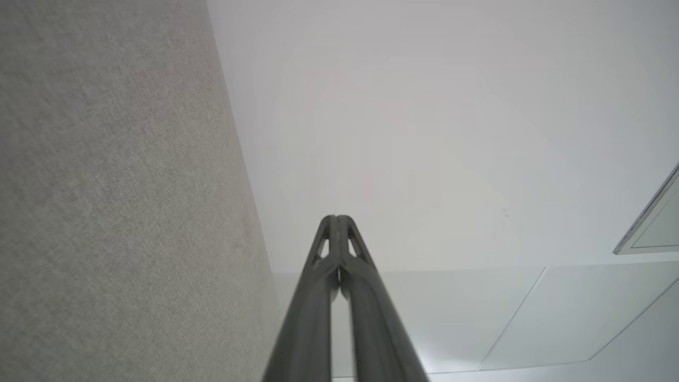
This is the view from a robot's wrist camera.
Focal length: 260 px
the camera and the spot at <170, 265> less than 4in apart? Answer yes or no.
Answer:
no
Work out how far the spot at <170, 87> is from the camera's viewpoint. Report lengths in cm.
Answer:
21.5cm
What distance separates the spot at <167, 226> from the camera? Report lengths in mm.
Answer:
205mm
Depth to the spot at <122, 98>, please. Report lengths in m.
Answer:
0.168m
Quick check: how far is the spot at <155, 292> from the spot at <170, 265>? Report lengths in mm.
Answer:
22mm
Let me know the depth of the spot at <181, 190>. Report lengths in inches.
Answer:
8.8in
